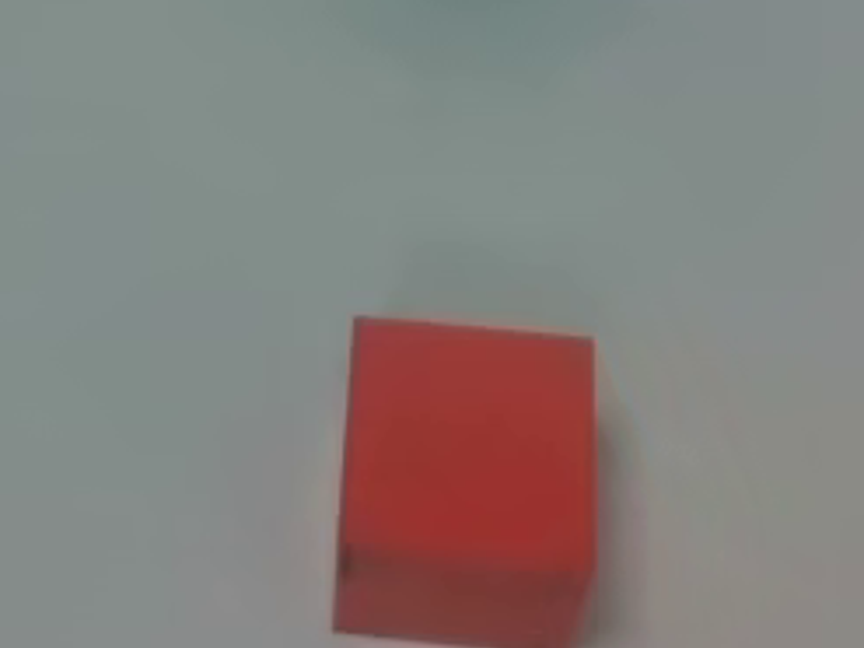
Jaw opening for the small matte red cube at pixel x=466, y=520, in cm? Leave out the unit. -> 3.9
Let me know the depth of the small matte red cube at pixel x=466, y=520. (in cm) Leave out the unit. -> 32.9
